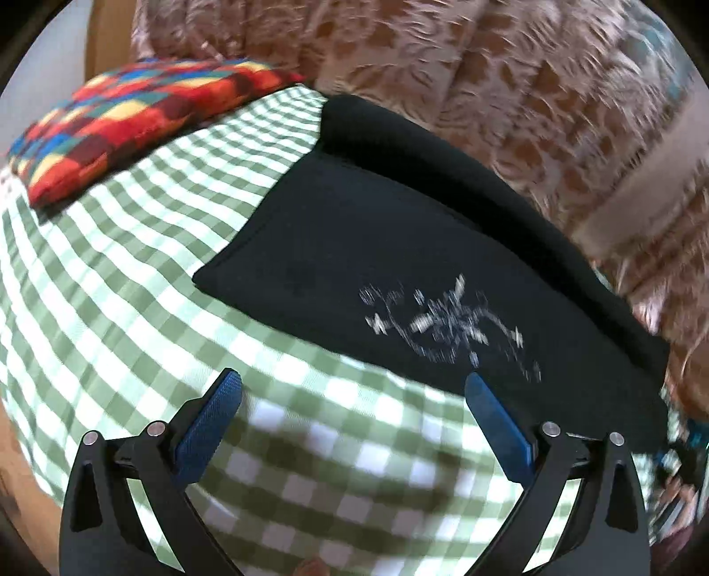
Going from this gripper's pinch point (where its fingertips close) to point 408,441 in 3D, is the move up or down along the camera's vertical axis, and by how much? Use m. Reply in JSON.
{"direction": "down", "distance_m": 0.051}

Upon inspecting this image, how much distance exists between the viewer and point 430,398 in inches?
6.53

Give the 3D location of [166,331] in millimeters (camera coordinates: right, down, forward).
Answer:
(-115, 21, 136)

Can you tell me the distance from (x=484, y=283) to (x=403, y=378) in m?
0.117

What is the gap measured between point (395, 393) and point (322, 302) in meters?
0.074

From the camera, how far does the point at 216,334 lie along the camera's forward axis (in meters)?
0.150

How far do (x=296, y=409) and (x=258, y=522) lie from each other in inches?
2.71

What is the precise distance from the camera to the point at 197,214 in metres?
0.194

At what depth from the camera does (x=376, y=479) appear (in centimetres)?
12.5

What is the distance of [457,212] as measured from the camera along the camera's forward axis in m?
0.259

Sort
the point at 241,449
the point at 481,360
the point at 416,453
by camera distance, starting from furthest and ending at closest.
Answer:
the point at 481,360 > the point at 416,453 > the point at 241,449

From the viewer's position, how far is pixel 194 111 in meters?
0.218

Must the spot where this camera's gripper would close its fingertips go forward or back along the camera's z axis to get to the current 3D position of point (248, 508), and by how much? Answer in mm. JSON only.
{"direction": "back", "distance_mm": 32}

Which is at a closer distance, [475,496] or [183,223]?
[475,496]

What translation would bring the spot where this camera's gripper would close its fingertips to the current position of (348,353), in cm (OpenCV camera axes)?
(-0.4, 0.0, 3.3)

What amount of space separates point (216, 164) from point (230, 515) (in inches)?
11.61

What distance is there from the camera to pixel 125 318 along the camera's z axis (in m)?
0.126

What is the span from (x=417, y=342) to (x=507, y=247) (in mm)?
166

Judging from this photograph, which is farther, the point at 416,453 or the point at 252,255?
the point at 252,255

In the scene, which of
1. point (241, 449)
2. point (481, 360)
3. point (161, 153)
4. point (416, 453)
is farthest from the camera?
point (161, 153)

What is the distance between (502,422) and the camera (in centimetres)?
7.5

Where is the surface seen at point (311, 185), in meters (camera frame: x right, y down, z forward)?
(-0.041, -0.104, 0.241)

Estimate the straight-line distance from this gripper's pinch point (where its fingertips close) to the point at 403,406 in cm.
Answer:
5.0

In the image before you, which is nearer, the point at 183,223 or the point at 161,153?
the point at 183,223

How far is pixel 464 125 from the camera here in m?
0.343

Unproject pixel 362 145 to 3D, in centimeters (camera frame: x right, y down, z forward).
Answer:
(0.8, -15.5, 25.2)

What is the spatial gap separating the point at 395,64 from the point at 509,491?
0.503 metres
